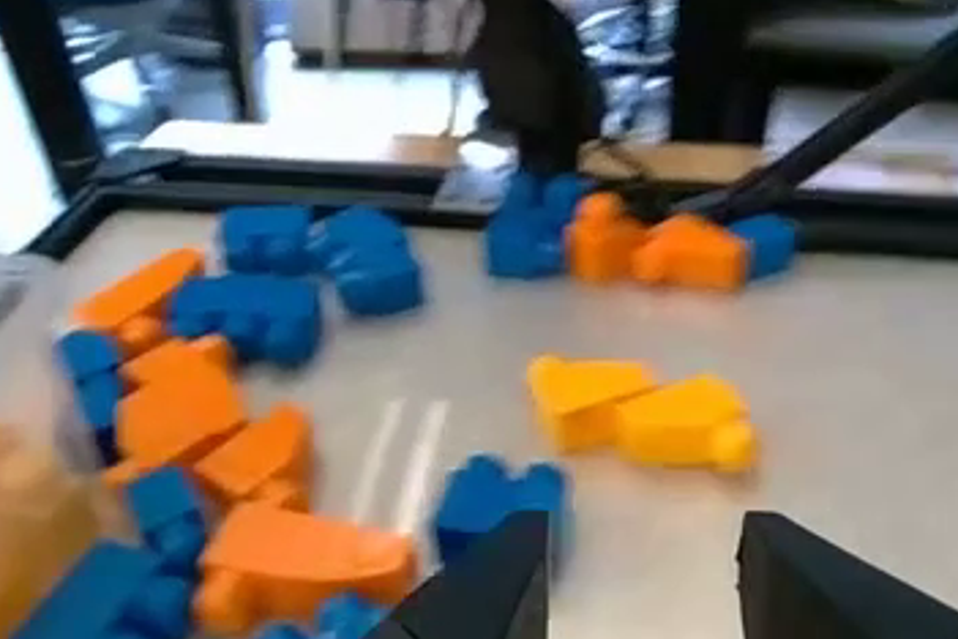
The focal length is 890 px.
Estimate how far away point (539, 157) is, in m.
0.667
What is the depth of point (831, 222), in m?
0.672
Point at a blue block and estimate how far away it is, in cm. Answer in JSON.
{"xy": [110, 621], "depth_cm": 39.0}
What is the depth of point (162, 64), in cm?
306.3
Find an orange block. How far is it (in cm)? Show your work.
Location: (287, 558)
Opposite edges: (203, 568), (416, 568)
Apparent size = 416 − 203 = 213 px
Real size ≈ 10.1 cm
Depth = focal length × real size / apparent size = 890 × 10.1 / 213 = 42.2 cm
